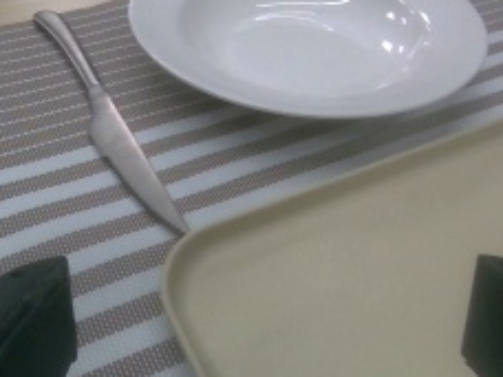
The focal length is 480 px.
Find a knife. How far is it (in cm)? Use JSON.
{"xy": [111, 133], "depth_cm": 25.8}
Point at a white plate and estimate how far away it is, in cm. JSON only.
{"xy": [334, 51], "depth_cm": 31.2}
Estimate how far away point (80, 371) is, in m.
0.179
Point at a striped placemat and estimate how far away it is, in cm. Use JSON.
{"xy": [25, 199], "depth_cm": 23.1}
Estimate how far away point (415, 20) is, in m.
0.306
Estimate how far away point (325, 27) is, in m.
0.330
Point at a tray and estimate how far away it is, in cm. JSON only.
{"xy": [314, 292], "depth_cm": 20.1}
